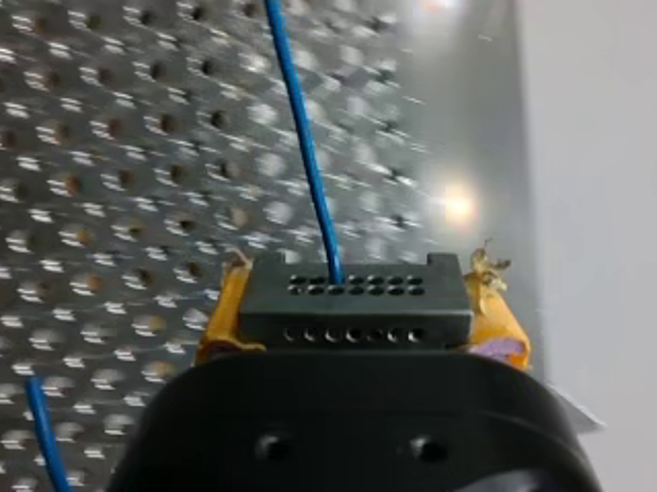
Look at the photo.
1. camera to the connector near column 352, row 306 distance pls
In inches, please.
~4.3 in.
2. camera to the point at column 54, row 349 distance pls
In inches, please.
~10.7 in.
3. camera to the point at column 27, row 411 distance pls
In inches, please.
~10.8 in.
4. camera to the point at column 241, row 158 distance pls
In inches, please.
~10.4 in.
5. camera to the point at column 598, row 394 distance pls
In inches, please.
~12.2 in.
6. camera to the point at column 436, row 25 distance pls
In inches, please.
~10.6 in.
7. The point at column 74, row 50 nearer to the lens than the point at column 575, row 386? Return a boolean.
True
